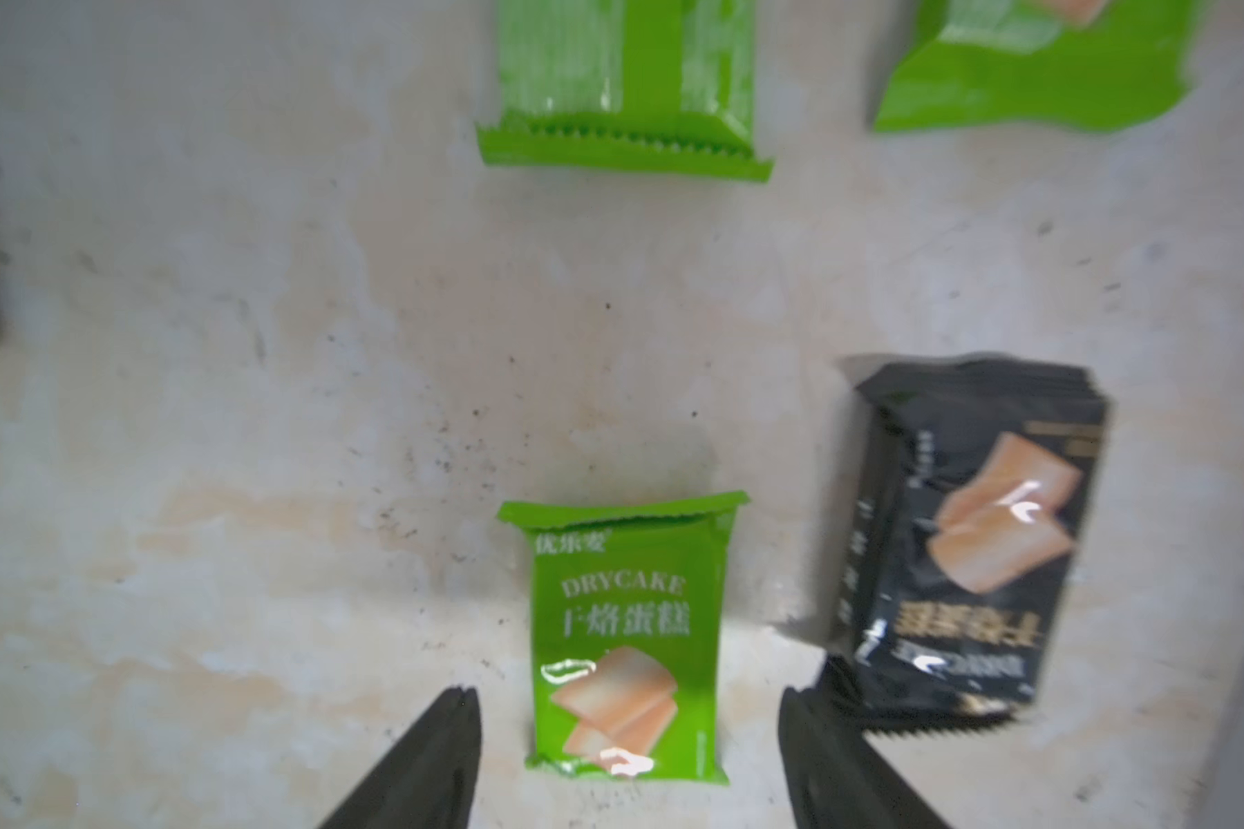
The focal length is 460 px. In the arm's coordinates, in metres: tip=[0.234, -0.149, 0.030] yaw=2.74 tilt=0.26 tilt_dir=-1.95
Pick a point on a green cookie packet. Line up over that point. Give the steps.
Green cookie packet: at (1077, 64)
Going straight down, the gripper lands at: (608, 656)
Offset right in the picture ≈ 0.082 m
Offset up in the picture ≈ 0.109 m
Picture right, in the arm's axes = (cos(yaw), sin(yaw)) = (cos(2.74), sin(2.74)) = (-0.920, 0.391)
Picture up, in the arm's axes = (-sin(yaw), cos(yaw)) = (-0.391, -0.920)
Move = offset right * picture right + offset up * picture up = 0.082 * (-0.920, 0.391) + 0.109 * (-0.391, -0.920) = (-0.118, -0.068) m
New position = tip + move = (0.234, -0.149) + (-0.118, -0.068) = (0.116, -0.217) m
Length of the move = sqrt((-0.118)^2 + (-0.068)^2) = 0.136 m
Lined up to begin with (within 0.02 m)? 0.136 >= 0.02, so no
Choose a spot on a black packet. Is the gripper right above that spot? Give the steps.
Black packet: at (985, 433)
Going straight down, the gripper lands at: (608, 656)
Offset right in the picture ≈ 0.076 m
Offset up in the picture ≈ 0.048 m
Picture right, in the arm's axes = (cos(yaw), sin(yaw)) = (cos(2.74), sin(2.74)) = (-0.920, 0.391)
Picture up, in the arm's axes = (-sin(yaw), cos(yaw)) = (-0.391, -0.920)
Move = offset right * picture right + offset up * picture up = 0.076 * (-0.920, 0.391) + 0.048 * (-0.391, -0.920) = (-0.089, -0.014) m
New position = tip + move = (0.234, -0.149) + (-0.089, -0.014) = (0.145, -0.163) m
Length of the move = sqrt((-0.089)^2 + (-0.014)^2) = 0.090 m
Lined up (within 0.02 m)? 0.090 >= 0.02, so no
